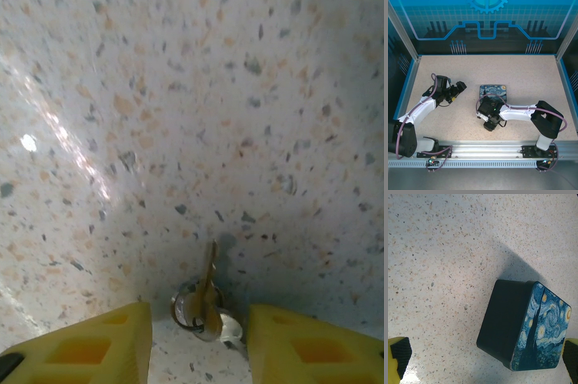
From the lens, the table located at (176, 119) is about 82 millimeters away.
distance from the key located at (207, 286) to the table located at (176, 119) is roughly 46 millimeters
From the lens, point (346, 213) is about 85 millimeters away.
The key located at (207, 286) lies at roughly 90 millimeters from the camera.
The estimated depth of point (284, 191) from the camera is 84 millimeters.
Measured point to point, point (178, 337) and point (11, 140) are 73 millimeters apart.
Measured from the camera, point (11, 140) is 86 millimeters away.
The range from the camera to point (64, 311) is 99 millimeters.
